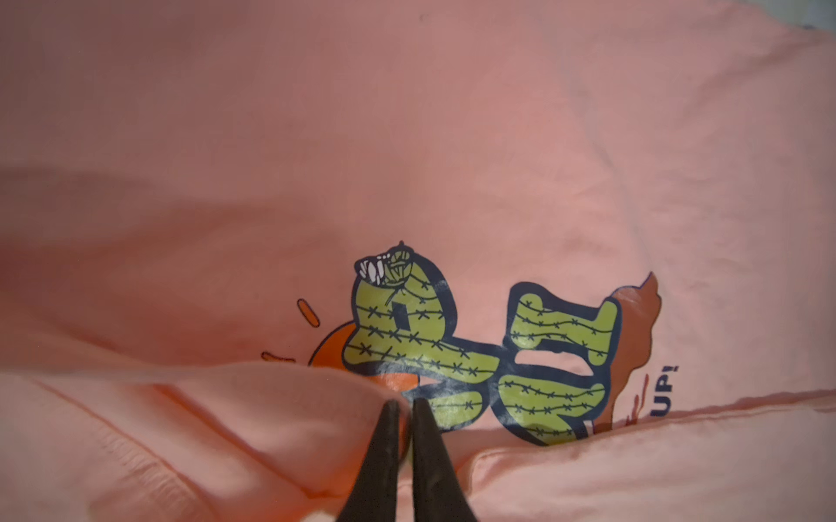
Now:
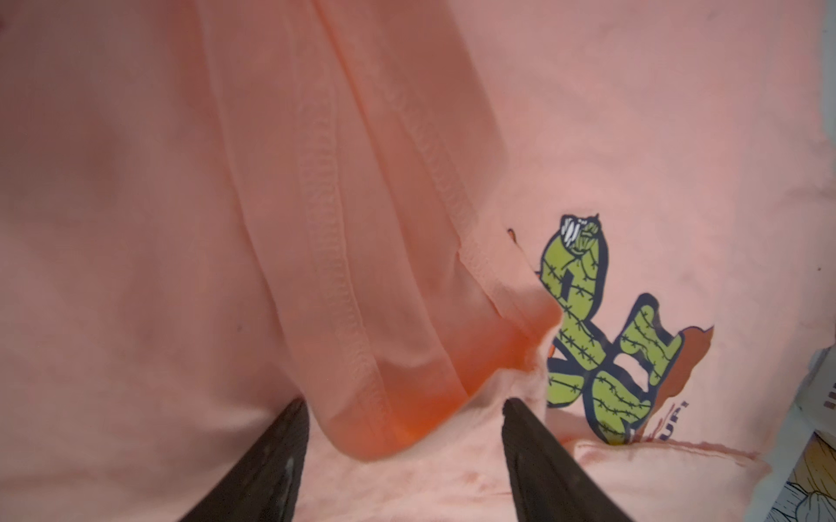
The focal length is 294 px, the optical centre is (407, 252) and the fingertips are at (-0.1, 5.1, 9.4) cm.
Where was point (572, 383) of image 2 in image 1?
[462, 401]
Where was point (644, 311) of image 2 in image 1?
[526, 301]
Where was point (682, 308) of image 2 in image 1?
[587, 277]
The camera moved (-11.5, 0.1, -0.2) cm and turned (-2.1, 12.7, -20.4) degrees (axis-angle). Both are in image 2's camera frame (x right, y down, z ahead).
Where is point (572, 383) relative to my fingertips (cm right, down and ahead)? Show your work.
Match in image 1: (462, 401)
Lens distortion: small
Without the rotation = (462, 401) rotated by (2.1, -12.7, 20.4) degrees = (345, 386)
Disparity in x = 345 - 572 = -227 px
Pixels from centre = 345 - 407 = -62 px
Depth = (focal length * move right - pixels from centre * move ahead) / disparity = (294 * (-11.5) - (-62) * (-0.2)) / (-227) = (-3381 - 12.4) / (-227) = -3393.4 / (-227) = 14.9 cm
Right of the camera ~ 8.4 cm
Down from the camera ~ 6.2 cm
From the fingertips = (right, down, depth) - fingertips = (8.4, 6.2, 14.9) - (-0.1, 5.1, 9.4) = (8.5, 1.1, 5.5) cm
Between the fingers? no
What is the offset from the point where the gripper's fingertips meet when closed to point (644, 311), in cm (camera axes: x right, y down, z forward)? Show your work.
Match in image 1: (526, 301)
Lens distortion: small
Without the rotation = (526, 301) rotated by (2.1, -12.7, 20.4) degrees = (435, 313)
Disparity in x = 435 - 644 = -209 px
Pixels from centre = 435 - 407 = 28 px
Depth = (focal length * move right - pixels from centre * move ahead) / disparity = (294 * (-11.5) - 28 * (-0.2)) / (-209) = (-3381 - (-5.6)) / (-209) = -3375.4 / (-209) = 16.2 cm
Right of the camera = (x - centre x) * depth / focal length = (644 - 407) * 16.2 / 294 = 13.1 cm
Down from the camera = (y - centre y) * depth / focal length = (311 - 252) * 16.2 / 294 = 3.3 cm
From the fingertips = (right, down, depth) - fingertips = (13.1, 3.3, 16.2) - (-0.1, 5.1, 9.4) = (13.2, -1.8, 6.8) cm
Between the fingers? no
